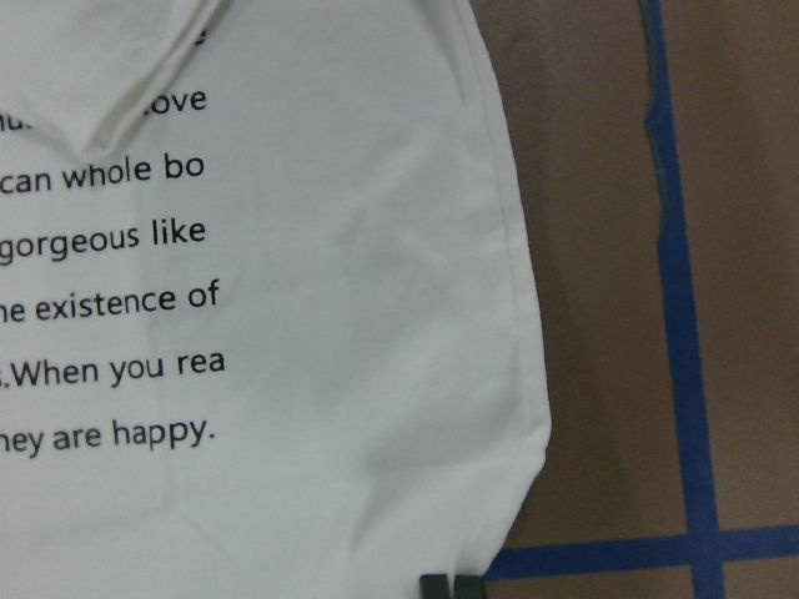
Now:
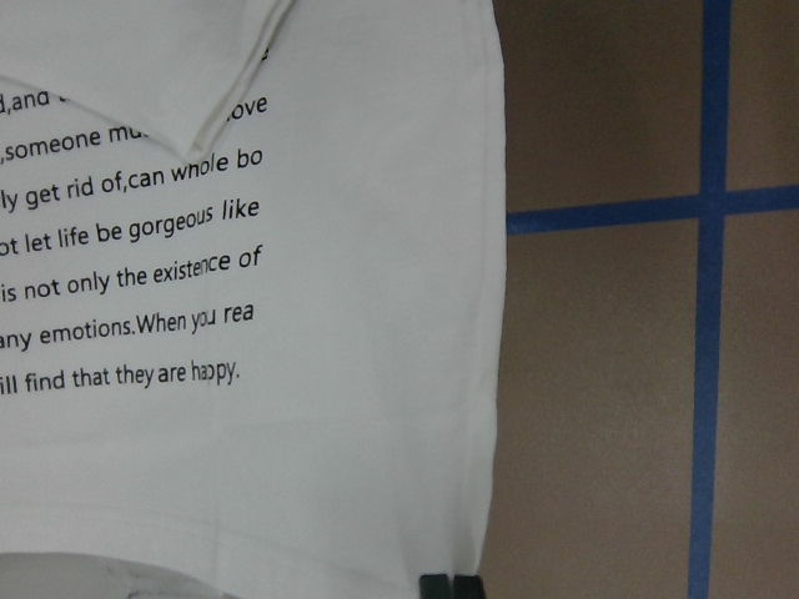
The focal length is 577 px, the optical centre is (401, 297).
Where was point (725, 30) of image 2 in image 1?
[693, 342]
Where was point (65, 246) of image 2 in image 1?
out of view
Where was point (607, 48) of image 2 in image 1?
[559, 356]
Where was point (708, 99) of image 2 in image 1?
[683, 418]
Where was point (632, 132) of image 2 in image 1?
[597, 456]
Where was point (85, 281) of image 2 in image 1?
out of view
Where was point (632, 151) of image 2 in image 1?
[600, 479]
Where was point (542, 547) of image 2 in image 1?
out of view
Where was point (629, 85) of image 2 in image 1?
[589, 400]
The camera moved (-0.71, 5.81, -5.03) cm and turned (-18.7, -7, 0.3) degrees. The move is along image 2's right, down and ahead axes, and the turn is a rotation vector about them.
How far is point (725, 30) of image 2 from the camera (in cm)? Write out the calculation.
Match in image 1: (693, 342)
Lens distortion: small
With the camera's turn undone = (693, 342) rotated by (18.7, 7, -0.3) degrees = (799, 145)
Parallax in y = 145 - 30 = 115 px
Pixels from centre = 145 - 297 = -152 px
Depth = (focal length * move down - pixels from centre * move ahead) / parallax = (577 * 5.81 - (-152) * (-5.03)) / 115 = (3352.37 - 764.56) / 115 = 2587.81 / 115 = 22.5 cm
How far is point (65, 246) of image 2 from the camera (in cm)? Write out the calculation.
Match in image 1: out of view, so can't triangulate
Depth: about 24.1 cm
